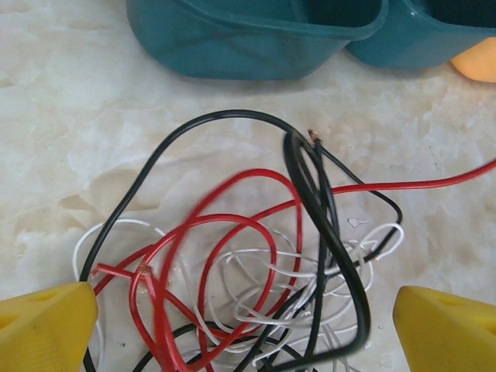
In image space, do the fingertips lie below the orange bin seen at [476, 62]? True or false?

true

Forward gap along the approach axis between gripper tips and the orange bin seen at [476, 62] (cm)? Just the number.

26.9

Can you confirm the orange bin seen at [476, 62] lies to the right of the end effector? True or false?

true

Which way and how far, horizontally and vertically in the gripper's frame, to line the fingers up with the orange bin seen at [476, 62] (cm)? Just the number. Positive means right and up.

(23.8, 5.2)

